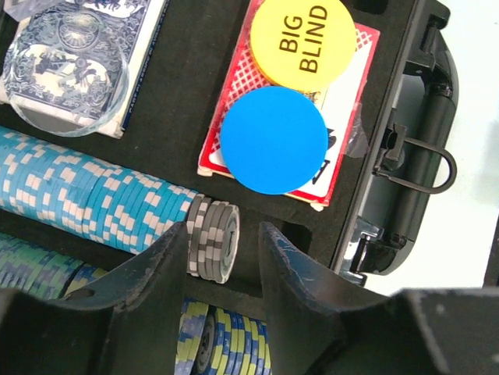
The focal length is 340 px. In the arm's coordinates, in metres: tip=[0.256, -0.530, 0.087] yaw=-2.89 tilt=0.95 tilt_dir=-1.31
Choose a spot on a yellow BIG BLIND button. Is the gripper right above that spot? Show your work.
Yellow BIG BLIND button: at (302, 29)
Spot straight below the gripper: (222, 228)
Offset right in the image: about 0.038 m
Offset up in the image: about 0.092 m
Image right, in the arm's axes = (cos(yaw), sin(yaw)) = (cos(-2.89), sin(-2.89)) = (-0.969, -0.249)
Image up, in the arm's axes = (-sin(yaw), cos(yaw)) = (0.249, -0.969)
Move = offset right * image right + offset up * image up = 0.038 * (-0.969, -0.249) + 0.092 * (0.249, -0.969) = (-0.014, -0.099) m
Goal = tip + move = (0.256, -0.530) + (-0.014, -0.099) = (0.242, -0.629) m
Distance to move = sqrt((-0.014)^2 + (-0.099)^2) = 0.100 m
Lined up (within 0.02 m)? 0.100 >= 0.02, so no
